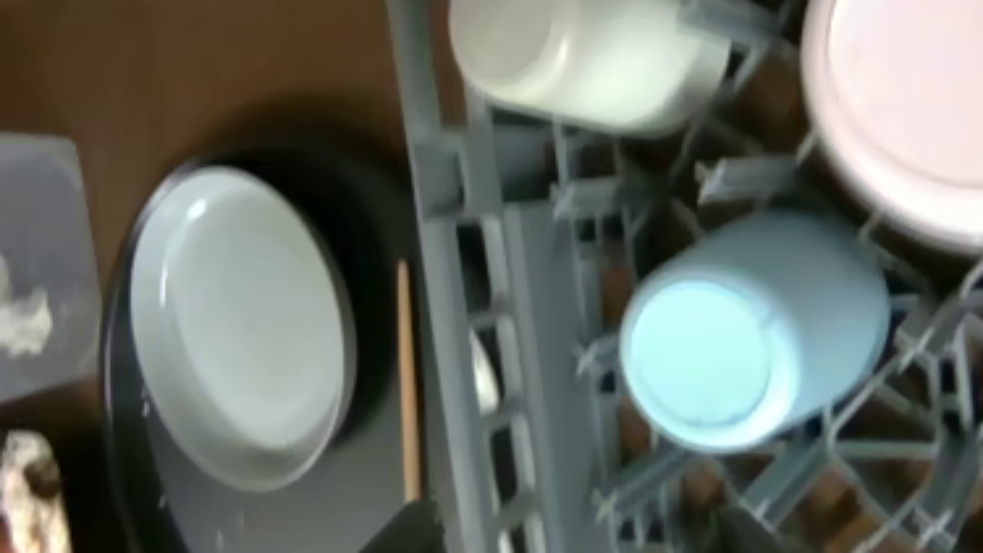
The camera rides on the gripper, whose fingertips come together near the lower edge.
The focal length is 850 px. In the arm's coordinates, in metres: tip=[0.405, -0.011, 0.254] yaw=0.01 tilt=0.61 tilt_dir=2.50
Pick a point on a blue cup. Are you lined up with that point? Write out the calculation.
Blue cup: at (756, 318)
Where the gripper would land if it went straight down: (908, 290)
Gap right in the image: about -0.026 m
Gap up in the image: about 0.001 m
Image right, in the arm's axes = (cos(yaw), sin(yaw)) = (cos(0.01), sin(0.01)) = (1.000, 0.010)
Image up, in the arm's axes = (-sin(yaw), cos(yaw)) = (-0.010, 1.000)
Move = gap right * image right + gap up * image up = -0.026 * (1.000, 0.010) + 0.001 * (-0.010, 1.000) = (-0.026, 0.001) m
Target = tip + move = (0.405, -0.011) + (-0.026, 0.001) = (0.379, -0.010) m
Distance to move = sqrt((-0.026)^2 + 0.001^2) = 0.026 m
Lined up (within 0.02 m)? 0.026 >= 0.02, so no
